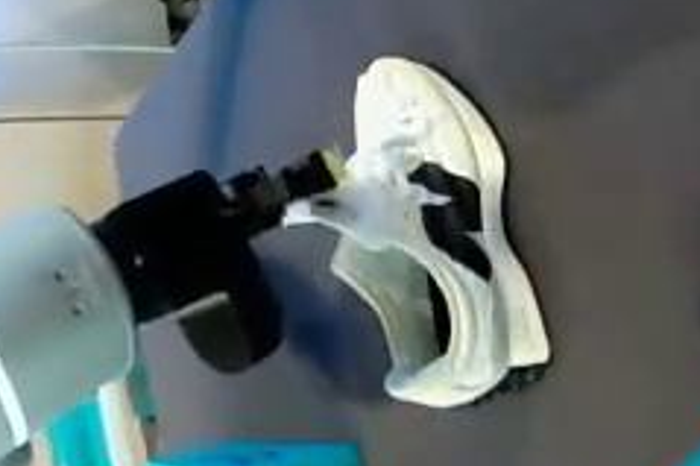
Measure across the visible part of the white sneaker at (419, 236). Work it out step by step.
Physical span ≈ 14.1 cm
Edge pixels: (346, 280), (505, 186)
Span in pixels = √((505 - 346)² + (280 - 186)²) = 185 px
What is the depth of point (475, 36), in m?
0.48
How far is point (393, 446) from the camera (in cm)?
61.5
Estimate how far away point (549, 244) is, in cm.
44.8
